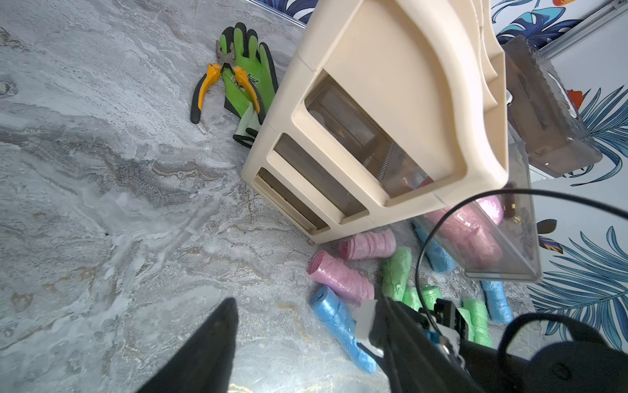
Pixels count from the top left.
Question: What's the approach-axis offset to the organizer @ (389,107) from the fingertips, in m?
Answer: around 0.09m

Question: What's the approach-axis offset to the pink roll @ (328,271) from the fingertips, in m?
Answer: around 0.16m

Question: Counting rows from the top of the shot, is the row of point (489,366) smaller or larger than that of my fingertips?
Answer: larger

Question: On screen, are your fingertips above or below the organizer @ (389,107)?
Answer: below

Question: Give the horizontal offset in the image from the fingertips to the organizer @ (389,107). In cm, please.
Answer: 5cm right

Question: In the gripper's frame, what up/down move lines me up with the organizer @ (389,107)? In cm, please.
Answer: 7cm up

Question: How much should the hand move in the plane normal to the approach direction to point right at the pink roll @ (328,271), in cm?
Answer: 3cm right, then 15cm down

